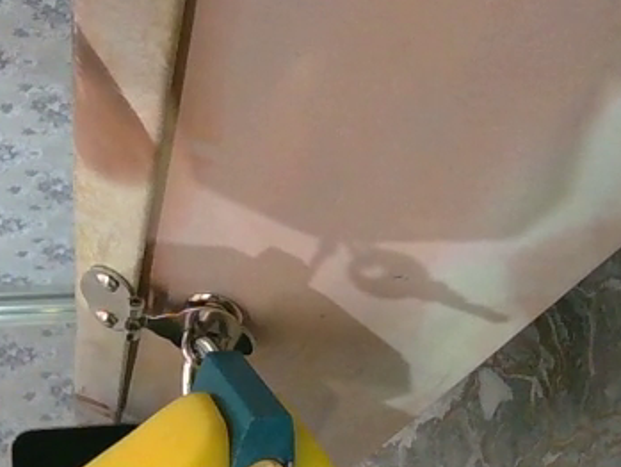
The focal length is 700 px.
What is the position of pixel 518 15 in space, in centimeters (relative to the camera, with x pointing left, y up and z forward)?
(-2.5, 2.7, 8.5)

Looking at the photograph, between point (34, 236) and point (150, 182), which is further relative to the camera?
point (34, 236)

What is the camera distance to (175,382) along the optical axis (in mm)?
170

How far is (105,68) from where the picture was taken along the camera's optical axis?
3.62 inches

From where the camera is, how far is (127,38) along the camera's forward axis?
0.287 feet

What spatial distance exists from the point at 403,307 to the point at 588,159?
0.048 m

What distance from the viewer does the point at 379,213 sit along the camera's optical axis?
0.116 meters

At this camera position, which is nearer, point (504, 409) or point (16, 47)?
point (504, 409)

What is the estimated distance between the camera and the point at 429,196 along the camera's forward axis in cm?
11.3

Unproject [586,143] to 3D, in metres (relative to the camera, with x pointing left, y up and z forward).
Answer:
(-0.040, 0.013, 0.101)

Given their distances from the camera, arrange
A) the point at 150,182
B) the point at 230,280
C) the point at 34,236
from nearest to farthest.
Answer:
the point at 150,182 < the point at 230,280 < the point at 34,236

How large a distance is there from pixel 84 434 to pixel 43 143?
0.538 meters

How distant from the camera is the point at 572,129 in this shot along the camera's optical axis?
0.099 m

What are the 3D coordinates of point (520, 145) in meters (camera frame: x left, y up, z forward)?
(-0.031, 0.013, 0.103)

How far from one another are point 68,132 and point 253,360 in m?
0.570

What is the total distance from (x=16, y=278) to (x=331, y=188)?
2.686 ft

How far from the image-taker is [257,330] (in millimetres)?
147

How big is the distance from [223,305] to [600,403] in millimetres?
130

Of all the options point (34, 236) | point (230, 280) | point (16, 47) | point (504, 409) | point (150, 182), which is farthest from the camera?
point (34, 236)

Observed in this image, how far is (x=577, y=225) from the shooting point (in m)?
0.113

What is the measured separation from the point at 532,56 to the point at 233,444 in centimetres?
7.4

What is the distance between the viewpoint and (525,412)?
24.1 cm

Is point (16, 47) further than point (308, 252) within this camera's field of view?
Yes
